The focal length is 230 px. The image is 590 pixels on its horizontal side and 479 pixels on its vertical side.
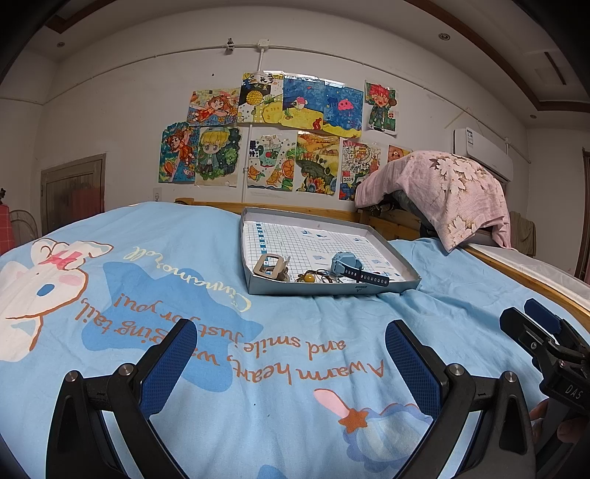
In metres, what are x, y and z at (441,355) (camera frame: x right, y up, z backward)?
(0.183, -0.119, -0.214)

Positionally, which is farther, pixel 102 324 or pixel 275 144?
pixel 275 144

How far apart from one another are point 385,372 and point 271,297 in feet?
0.641

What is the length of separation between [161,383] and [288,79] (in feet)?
4.913

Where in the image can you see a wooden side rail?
(516, 275)

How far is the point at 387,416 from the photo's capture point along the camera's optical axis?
0.455 ft

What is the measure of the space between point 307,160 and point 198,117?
2.324 ft

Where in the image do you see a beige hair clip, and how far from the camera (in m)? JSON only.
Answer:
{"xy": [271, 266], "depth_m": 0.360}

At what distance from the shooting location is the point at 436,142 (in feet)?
4.137

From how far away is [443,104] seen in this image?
3.818ft

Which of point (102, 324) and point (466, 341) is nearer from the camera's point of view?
point (102, 324)

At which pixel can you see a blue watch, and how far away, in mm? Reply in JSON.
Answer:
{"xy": [349, 266], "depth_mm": 374}

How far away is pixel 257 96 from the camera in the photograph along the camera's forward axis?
42.54 inches

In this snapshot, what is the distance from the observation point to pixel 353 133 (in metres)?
1.208

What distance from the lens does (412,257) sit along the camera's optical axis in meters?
0.543

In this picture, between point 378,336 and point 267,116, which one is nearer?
point 378,336

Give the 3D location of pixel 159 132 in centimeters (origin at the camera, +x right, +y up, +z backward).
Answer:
(-80.4, 76.6, -106.7)

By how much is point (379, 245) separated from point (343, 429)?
0.504 meters

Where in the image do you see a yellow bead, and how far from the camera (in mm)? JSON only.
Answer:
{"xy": [310, 278], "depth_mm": 359}

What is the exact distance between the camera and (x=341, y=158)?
4.107 feet

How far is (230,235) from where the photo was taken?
0.424 metres

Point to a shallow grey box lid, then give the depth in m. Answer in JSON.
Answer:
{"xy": [396, 256], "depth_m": 0.504}
